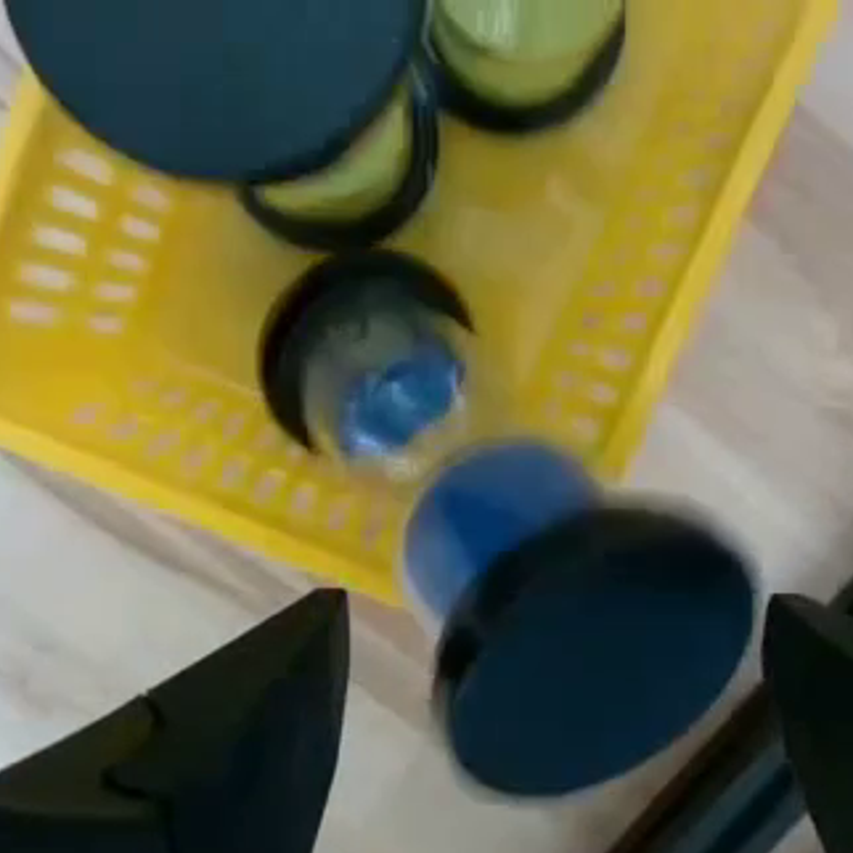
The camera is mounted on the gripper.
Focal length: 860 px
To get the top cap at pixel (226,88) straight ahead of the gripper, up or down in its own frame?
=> up
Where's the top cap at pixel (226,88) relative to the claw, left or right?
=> left
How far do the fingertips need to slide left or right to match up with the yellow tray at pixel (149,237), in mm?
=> left 81 millimeters
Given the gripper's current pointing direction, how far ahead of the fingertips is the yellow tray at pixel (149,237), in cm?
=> 9.3 centimeters
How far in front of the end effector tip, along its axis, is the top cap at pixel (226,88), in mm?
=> 9 millimeters
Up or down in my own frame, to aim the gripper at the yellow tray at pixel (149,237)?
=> up
